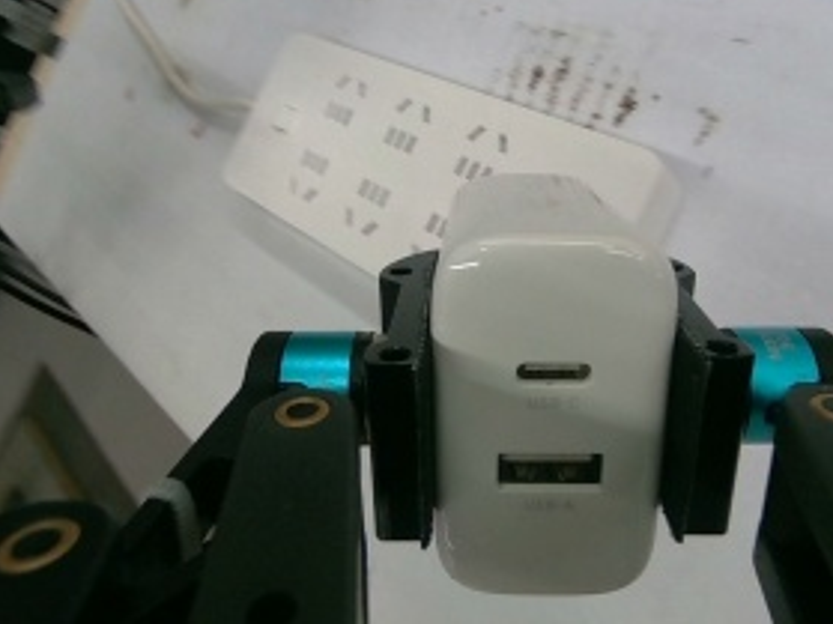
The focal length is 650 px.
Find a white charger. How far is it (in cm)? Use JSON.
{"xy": [553, 288], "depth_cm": 7.8}
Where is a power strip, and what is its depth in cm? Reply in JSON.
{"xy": [368, 138], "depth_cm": 28.6}
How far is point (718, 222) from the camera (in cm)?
22.9
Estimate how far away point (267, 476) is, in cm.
6.1
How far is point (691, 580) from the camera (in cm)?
20.7
